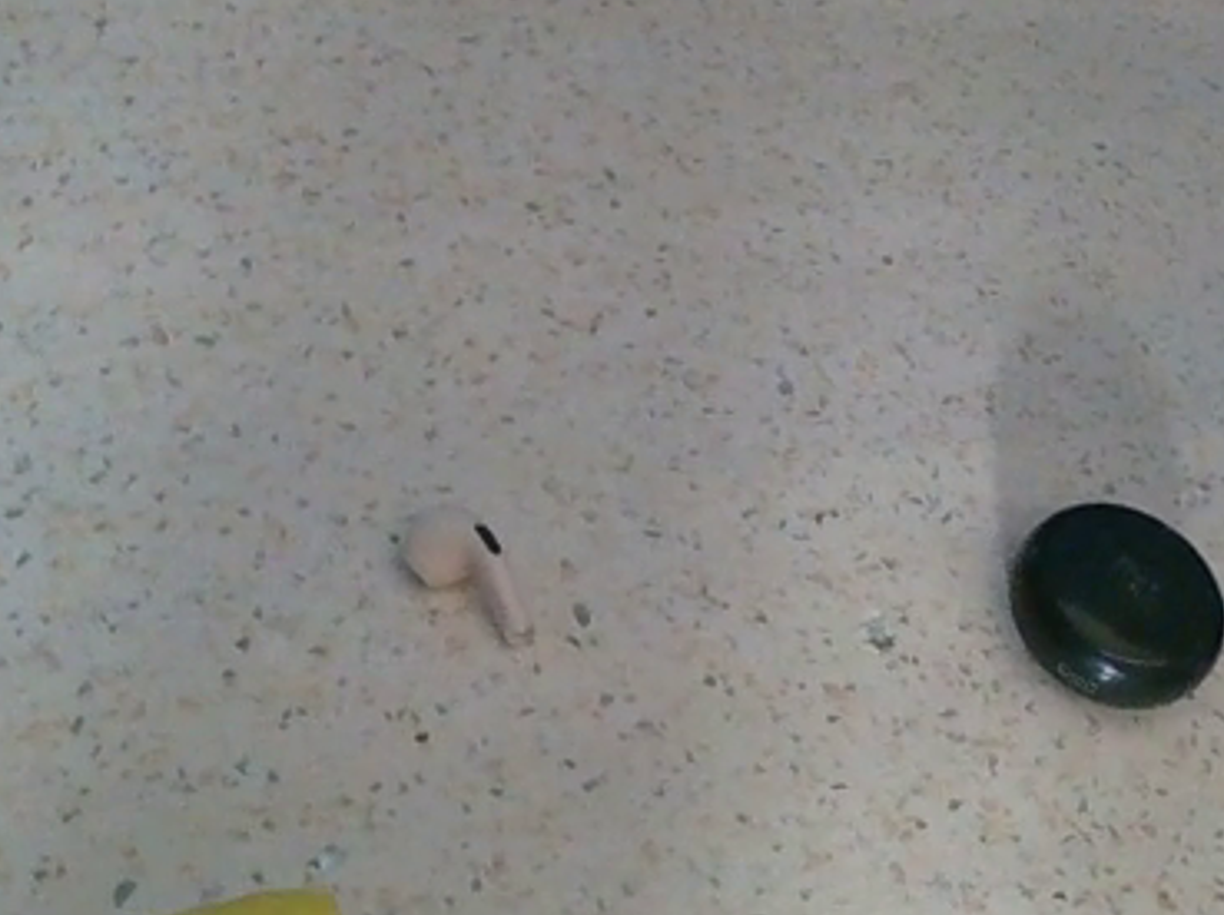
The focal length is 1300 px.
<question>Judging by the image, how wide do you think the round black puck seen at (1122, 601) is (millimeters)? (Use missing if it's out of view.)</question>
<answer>48 mm.</answer>
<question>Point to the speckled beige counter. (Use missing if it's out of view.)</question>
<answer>(738, 94)</answer>
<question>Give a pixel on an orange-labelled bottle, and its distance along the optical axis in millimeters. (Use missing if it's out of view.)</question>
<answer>missing</answer>
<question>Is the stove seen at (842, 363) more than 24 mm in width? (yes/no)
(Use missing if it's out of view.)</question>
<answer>missing</answer>
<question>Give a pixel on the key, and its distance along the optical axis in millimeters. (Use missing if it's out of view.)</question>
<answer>missing</answer>
